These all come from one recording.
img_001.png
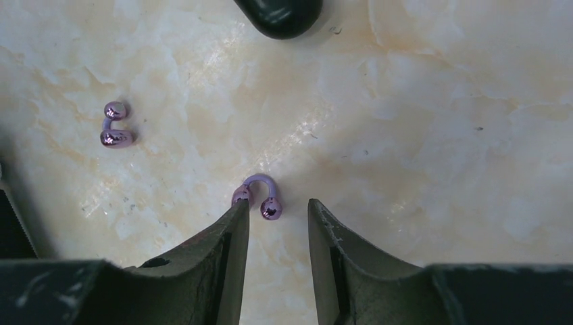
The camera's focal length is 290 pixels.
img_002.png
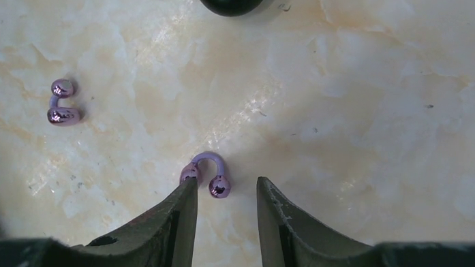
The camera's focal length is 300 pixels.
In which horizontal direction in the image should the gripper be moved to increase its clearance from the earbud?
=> Right.
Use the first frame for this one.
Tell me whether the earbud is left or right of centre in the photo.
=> Left.
